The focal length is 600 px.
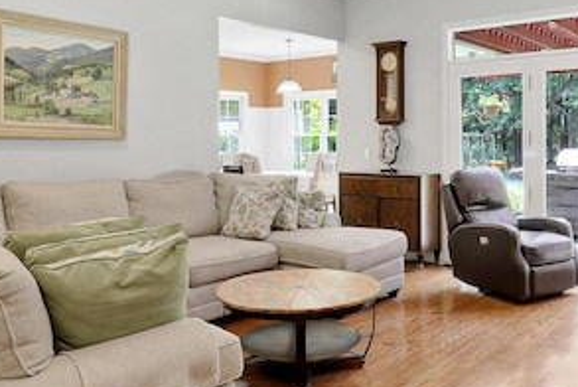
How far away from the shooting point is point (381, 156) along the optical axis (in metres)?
6.28

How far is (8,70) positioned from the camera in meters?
4.07

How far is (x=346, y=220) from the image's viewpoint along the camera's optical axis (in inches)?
247

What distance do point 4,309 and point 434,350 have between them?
2476mm

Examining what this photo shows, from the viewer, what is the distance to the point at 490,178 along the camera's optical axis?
502cm

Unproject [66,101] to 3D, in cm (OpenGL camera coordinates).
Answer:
(-153, 66, -438)

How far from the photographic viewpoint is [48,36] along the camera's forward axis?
4.23 metres

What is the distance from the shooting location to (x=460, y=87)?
223 inches

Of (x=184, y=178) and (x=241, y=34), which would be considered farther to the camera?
(x=241, y=34)

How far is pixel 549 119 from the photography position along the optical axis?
511cm

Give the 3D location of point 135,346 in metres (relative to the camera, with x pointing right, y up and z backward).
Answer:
(-0.49, -0.49, -2.09)

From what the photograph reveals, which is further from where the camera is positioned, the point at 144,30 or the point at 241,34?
the point at 241,34

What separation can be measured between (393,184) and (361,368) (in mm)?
2777

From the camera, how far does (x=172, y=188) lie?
4.73 m

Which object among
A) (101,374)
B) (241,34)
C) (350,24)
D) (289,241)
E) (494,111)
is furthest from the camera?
(241,34)

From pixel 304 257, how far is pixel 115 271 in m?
2.42

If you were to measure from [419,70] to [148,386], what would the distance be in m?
4.67

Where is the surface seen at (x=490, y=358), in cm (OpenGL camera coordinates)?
(116, -93, -339)

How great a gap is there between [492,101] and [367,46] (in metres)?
1.56

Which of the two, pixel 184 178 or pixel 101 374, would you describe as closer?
pixel 101 374

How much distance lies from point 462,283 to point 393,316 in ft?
3.71

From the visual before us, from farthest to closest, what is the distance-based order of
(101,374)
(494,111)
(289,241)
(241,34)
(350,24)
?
(241,34) > (350,24) > (494,111) > (289,241) > (101,374)

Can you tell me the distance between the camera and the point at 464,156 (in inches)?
225
